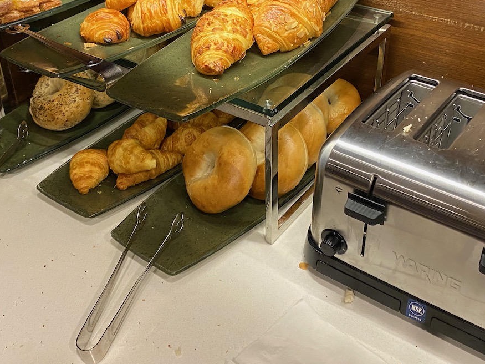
1. How far are the croissant at <221, 36> and the bagel at <219, 169> from each other? Answer in a sentence.
Taking depth into account, the croissant at <221, 36> and the bagel at <219, 169> are 14.8 cm apart.
2. Estimate how far from the lens the stainless steel toaster at <478, 216> is. Answer in a sentence.
From where the picture was taken, the stainless steel toaster at <478, 216> is about 71.1 cm away.
3. How far off is the spot at <306, 47> from the green glass tray at <73, 40>? Answer in a sentence.
In the real scene, the green glass tray at <73, 40> and the spot at <306, 47> are separated by 29.1 cm, point to point.
4. So how far away from us is the metal serving tongs at <127, 303> in this picture? Answer in a sentence.
In this image, the depth of the metal serving tongs at <127, 303> is roughly 81.8 cm.
5. Tell me the distance between the camera and the croissant at <221, 36>. Answer in a sentence.
Looking through the camera, the croissant at <221, 36> is about 86.5 cm away.
